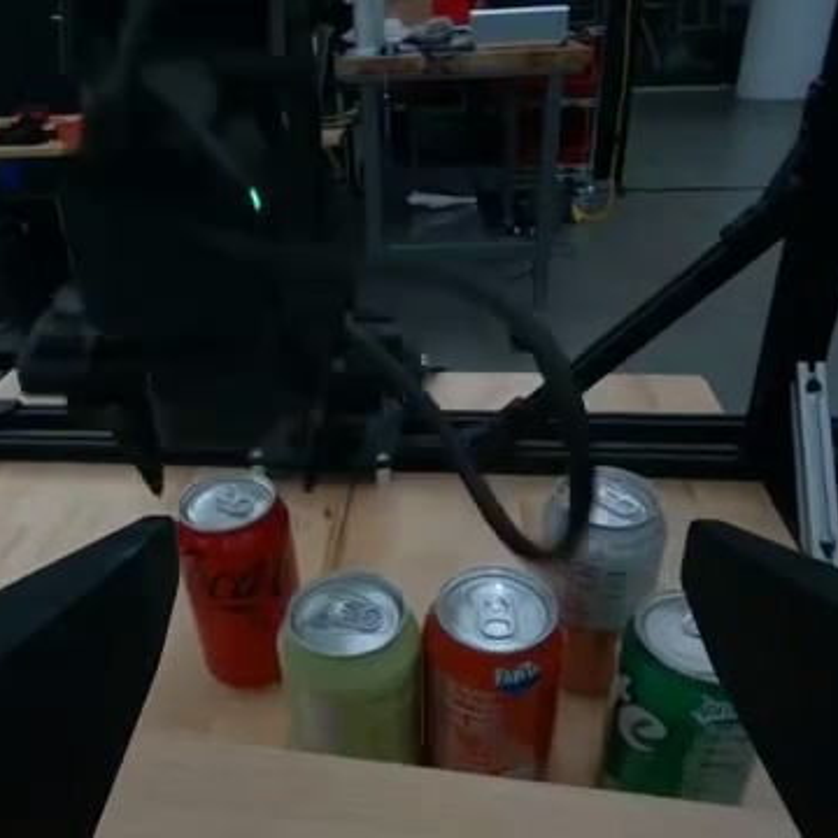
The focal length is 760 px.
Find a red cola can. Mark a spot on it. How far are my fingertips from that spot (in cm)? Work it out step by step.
Where the fingertips would meet: pixel (440, 557), depth: about 11.0 cm
Red cola can: pixel (238, 562), depth: about 39.4 cm
Forward = object depth - fingertip depth = 39.4 - 11.0 = 28.4 cm
Right of the fingertips: about -7.9 cm
Down from the fingertips: about 5.2 cm
Straight-line distance = sqrt(forward^2 + right^2 + down^2) = sqrt(28.4^2 + (-7.9)^2 + 5.2^2) = 29.9 cm
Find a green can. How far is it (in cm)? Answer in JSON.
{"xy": [678, 748], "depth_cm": 30.9}
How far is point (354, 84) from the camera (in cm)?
238.1
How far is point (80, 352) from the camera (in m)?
0.325
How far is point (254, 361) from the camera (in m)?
0.268
